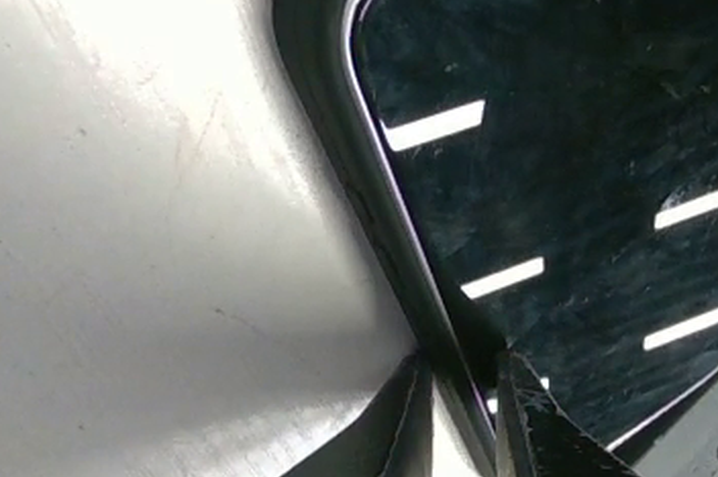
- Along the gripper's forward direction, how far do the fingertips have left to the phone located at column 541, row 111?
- roughly 0.012 metres
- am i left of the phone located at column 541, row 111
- yes
